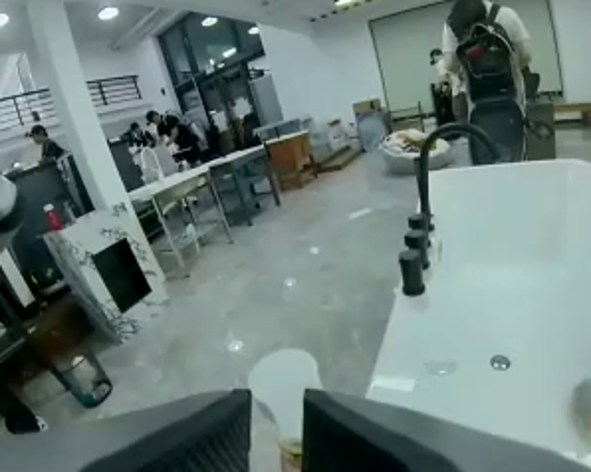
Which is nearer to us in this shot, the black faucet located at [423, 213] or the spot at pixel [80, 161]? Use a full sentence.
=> Between the black faucet located at [423, 213] and the spot at pixel [80, 161], the one more in the foreground is the black faucet located at [423, 213].
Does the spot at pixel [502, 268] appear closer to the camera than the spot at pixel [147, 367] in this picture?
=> yes
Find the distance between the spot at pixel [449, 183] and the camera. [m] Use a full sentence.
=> The estimated depth of the spot at pixel [449, 183] from the camera is 1.30 meters.
